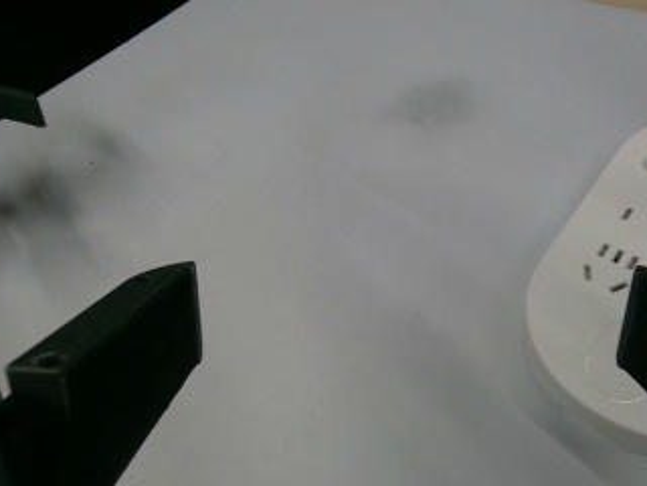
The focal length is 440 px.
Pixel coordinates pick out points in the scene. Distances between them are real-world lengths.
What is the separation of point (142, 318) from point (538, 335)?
16.1 cm

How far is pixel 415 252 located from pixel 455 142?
0.090 meters

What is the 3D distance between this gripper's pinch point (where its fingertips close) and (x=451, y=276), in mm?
141

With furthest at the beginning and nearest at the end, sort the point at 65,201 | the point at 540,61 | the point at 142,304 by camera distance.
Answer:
the point at 65,201 > the point at 540,61 > the point at 142,304

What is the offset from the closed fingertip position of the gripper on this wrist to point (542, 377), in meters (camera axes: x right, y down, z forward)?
(0.075, 0.051, 0.069)

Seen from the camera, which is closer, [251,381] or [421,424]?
[421,424]

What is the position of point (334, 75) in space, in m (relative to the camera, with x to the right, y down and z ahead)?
(0.011, -0.146, 0.383)

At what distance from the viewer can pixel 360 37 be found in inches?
15.92

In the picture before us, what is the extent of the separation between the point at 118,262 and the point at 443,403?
0.254m

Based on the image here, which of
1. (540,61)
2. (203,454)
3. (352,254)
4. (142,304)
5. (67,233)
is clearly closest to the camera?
(142,304)

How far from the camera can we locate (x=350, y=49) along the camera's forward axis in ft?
1.308

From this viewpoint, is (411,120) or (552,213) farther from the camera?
(411,120)

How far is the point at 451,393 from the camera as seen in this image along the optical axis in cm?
20.6

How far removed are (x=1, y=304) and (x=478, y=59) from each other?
41.1cm

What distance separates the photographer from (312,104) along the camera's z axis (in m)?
0.370

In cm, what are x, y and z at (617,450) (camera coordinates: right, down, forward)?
(12.2, 8.6, 17.1)

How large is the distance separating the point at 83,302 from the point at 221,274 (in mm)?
106

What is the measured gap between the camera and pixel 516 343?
0.684 feet

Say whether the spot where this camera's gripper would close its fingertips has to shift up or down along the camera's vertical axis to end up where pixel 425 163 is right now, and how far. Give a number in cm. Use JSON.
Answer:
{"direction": "up", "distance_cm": 6.1}

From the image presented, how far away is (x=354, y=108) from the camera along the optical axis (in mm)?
350

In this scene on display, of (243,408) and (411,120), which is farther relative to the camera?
(411,120)

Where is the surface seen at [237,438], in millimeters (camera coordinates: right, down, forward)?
(-44, 101, 231)

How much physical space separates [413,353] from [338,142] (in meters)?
0.175

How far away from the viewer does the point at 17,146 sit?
489 mm

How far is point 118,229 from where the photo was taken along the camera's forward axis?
358 mm

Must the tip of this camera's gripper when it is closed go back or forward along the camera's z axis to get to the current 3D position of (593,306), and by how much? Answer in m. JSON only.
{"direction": "forward", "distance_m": 0.066}

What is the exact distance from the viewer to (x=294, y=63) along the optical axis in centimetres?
41.4
